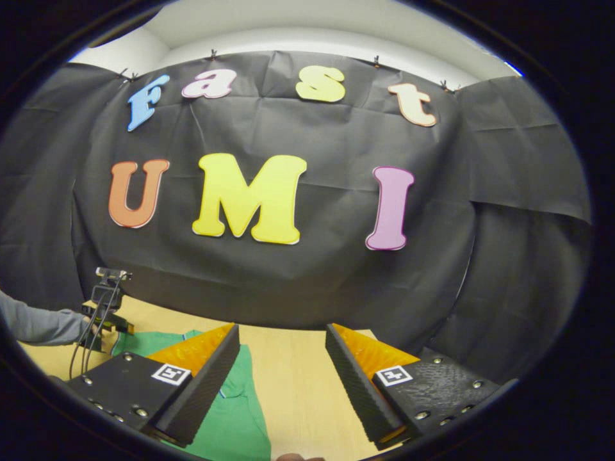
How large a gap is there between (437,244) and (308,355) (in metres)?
0.625

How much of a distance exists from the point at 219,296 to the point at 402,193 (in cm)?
74.2

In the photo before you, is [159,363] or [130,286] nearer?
[159,363]

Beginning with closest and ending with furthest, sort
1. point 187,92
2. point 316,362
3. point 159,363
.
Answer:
point 159,363 → point 316,362 → point 187,92

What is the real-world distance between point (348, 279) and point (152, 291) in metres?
0.713

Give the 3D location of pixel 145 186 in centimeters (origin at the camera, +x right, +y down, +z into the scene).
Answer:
(-57.5, -19.0, 55.2)

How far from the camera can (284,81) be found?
0.610 metres

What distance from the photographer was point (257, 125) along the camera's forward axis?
0.609 metres

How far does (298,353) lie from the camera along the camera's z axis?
50.2cm

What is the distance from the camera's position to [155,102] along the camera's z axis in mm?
525

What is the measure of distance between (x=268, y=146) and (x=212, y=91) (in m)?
0.403

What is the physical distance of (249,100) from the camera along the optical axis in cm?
60.3

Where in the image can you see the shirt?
[234,422]

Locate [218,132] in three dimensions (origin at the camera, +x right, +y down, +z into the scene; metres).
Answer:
(-0.295, -0.389, 0.589)

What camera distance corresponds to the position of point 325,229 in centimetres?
63.4

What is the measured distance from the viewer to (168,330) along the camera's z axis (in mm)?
464

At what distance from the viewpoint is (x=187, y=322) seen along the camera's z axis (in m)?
0.544

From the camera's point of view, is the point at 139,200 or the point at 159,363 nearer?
the point at 159,363
